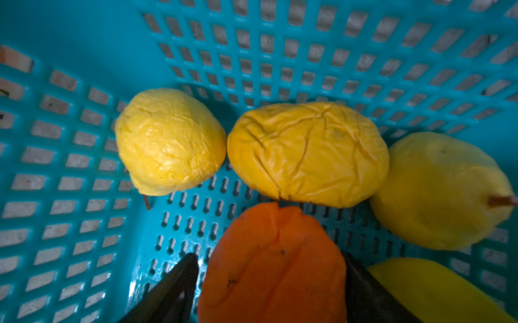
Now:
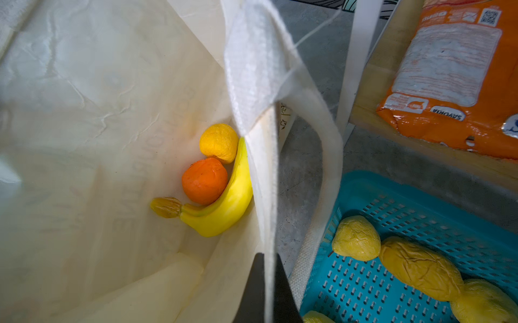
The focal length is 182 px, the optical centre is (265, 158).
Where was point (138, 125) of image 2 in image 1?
out of view
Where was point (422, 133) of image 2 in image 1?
out of view
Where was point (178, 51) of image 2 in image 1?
out of view
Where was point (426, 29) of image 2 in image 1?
out of view
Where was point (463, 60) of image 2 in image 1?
out of view
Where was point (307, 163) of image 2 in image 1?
hidden
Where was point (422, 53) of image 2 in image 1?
out of view
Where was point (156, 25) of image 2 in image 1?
out of view
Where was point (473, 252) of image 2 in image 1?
[397, 45]
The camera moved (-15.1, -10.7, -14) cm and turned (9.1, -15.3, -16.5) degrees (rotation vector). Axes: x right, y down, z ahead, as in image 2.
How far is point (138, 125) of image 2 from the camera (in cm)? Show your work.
Match in image 1: out of view, so can't triangulate
Estimated depth ≈ 22.2 cm
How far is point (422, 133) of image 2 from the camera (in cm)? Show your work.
Match in image 1: out of view, so can't triangulate
Estimated depth ≈ 15.0 cm
